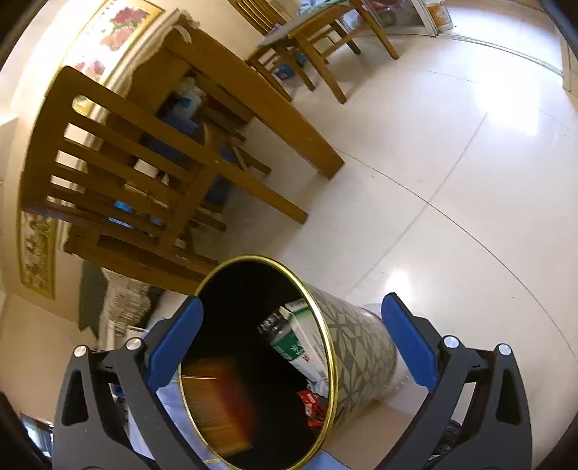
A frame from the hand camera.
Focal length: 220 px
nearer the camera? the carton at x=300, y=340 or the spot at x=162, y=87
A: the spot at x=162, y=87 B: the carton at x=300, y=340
B
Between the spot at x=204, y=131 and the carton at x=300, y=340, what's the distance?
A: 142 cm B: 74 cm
B
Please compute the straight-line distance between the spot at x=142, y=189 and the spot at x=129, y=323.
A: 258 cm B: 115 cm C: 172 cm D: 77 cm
C
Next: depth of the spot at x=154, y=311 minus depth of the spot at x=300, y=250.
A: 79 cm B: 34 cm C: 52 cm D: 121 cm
A
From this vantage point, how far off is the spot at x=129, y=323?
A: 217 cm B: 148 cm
B
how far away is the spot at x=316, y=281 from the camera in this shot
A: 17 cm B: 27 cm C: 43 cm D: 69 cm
D
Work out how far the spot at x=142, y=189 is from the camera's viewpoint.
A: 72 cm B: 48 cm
B
